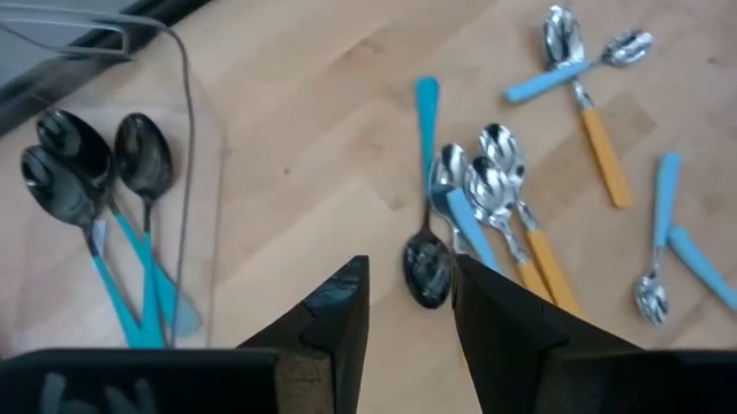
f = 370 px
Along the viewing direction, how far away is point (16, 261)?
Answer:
The camera is 29.6 cm from point (16, 261).
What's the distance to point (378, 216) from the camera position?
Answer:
Depth: 32.3 cm.
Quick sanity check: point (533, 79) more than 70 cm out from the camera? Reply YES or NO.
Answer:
NO
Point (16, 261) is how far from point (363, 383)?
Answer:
~29.5 cm
